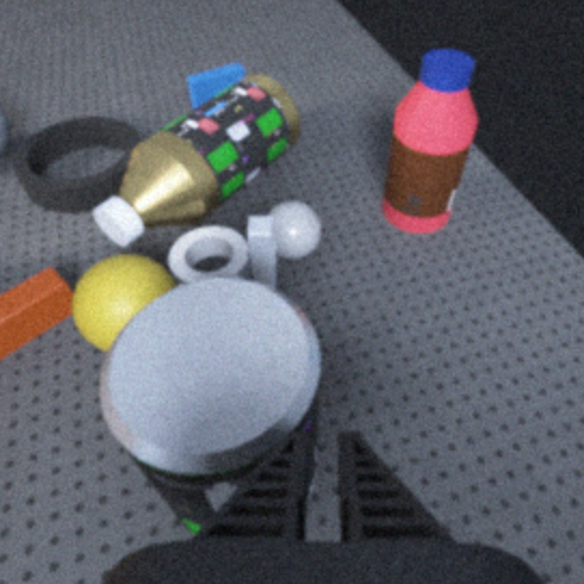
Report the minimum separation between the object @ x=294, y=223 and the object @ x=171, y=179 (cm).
4
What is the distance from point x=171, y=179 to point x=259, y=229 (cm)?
8
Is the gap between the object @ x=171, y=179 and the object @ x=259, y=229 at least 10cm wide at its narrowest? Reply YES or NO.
NO
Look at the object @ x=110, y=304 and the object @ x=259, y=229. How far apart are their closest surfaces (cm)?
5
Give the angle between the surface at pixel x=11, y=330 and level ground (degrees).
89
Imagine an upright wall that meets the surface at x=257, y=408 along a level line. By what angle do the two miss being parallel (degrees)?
90
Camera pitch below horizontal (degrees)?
52
